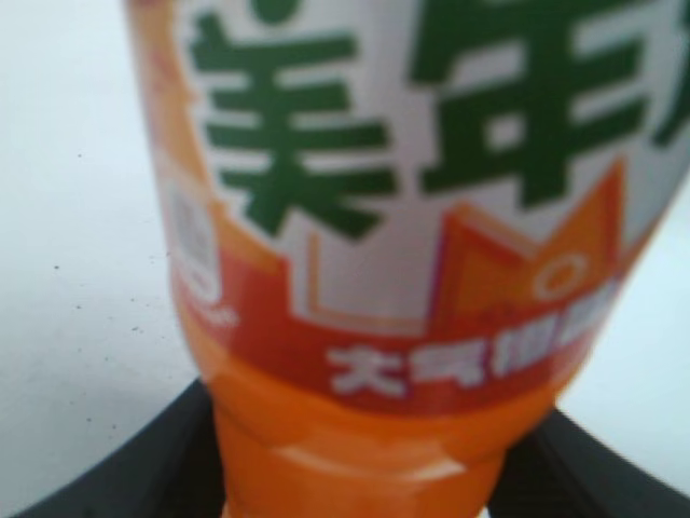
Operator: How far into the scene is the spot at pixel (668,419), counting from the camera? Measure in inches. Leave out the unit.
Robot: 7.7
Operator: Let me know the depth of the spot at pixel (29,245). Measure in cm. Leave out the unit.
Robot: 21.8
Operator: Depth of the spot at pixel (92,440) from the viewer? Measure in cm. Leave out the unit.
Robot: 17.2
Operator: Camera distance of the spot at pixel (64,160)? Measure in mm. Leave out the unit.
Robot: 239
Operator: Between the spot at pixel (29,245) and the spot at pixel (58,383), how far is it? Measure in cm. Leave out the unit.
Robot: 6.6
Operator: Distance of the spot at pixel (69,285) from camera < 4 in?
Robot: no
